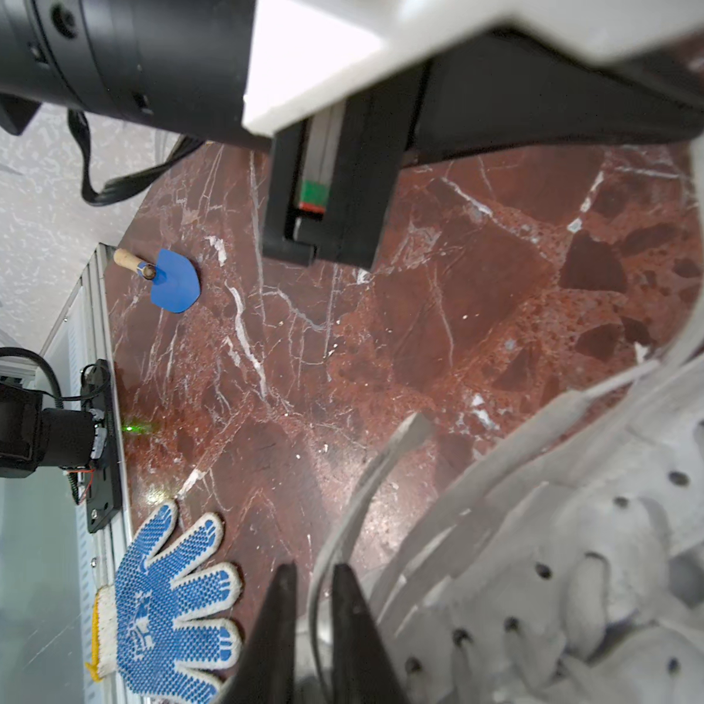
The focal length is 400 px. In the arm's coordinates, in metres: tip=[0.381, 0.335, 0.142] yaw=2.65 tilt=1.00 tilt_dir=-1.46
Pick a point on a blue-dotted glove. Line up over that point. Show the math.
Blue-dotted glove: pixel (168, 646)
Going straight down, the gripper lands at: (384, 560)
Error right in the image ≈ -0.268 m
Error up in the image ≈ -0.097 m
Image right, in the arm's axes = (cos(yaw), sin(yaw)) = (cos(2.65), sin(2.65)) = (-0.882, 0.472)
Image up, in the arm's axes = (-sin(yaw), cos(yaw)) = (-0.472, -0.882)
Move = error right * image right + error up * image up = -0.268 * (-0.882, 0.472) + (-0.097) * (-0.472, -0.882) = (0.282, -0.041) m
Target = tip + move = (0.381, 0.335) + (0.282, -0.041) = (0.663, 0.294) m
Length of the move = sqrt(0.282^2 + (-0.041)^2) = 0.285 m
Lined up to begin with (within 0.02 m)? 0.285 >= 0.02, so no
